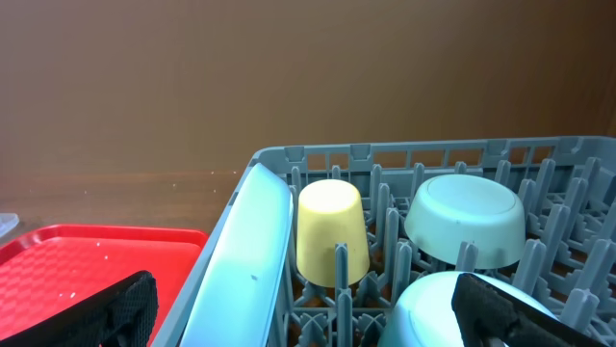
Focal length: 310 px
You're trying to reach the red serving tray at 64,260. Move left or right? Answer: Left.
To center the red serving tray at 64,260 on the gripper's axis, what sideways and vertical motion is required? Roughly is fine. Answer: Go 12 inches to the left and 8 inches down.
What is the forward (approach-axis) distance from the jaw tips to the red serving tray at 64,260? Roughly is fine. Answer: About 10 inches, forward only.
